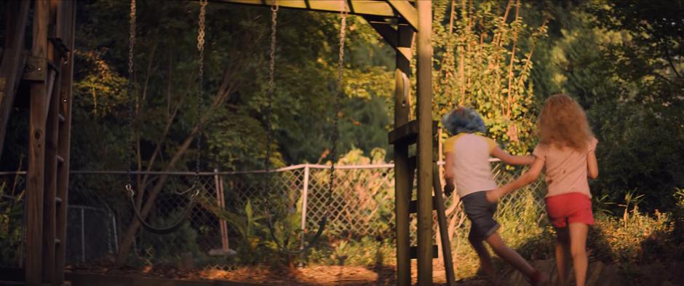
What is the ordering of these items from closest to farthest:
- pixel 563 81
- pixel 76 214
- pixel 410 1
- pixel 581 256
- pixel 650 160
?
1. pixel 581 256
2. pixel 410 1
3. pixel 650 160
4. pixel 76 214
5. pixel 563 81

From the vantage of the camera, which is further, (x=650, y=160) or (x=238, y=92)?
(x=238, y=92)

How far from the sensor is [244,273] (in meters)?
12.1

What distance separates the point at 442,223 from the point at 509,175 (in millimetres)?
5236

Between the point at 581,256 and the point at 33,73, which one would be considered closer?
the point at 581,256

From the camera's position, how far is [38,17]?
28.9ft

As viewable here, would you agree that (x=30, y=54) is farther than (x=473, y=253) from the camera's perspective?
No

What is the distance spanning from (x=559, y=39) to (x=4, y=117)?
1410cm

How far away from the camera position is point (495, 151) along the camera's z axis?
23.2ft

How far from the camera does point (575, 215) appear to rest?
6527mm

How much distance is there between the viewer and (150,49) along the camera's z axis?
1448 centimetres

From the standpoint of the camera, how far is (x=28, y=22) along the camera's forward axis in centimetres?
1527

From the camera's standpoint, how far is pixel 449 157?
707 centimetres

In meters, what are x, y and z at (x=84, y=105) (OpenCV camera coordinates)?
(-3.97, -0.57, 14.84)

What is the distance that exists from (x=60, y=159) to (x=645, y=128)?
6.42 m

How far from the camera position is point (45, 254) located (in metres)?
9.34

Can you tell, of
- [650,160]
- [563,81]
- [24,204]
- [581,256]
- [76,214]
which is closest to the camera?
[581,256]

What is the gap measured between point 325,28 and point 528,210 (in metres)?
4.37

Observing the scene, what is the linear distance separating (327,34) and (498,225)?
7.80 m

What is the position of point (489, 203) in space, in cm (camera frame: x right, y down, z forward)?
(106, 43, 690)

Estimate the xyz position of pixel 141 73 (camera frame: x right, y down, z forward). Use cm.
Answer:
(-316, -109, 1518)

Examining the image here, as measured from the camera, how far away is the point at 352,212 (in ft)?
46.3

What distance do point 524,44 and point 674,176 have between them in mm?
7628
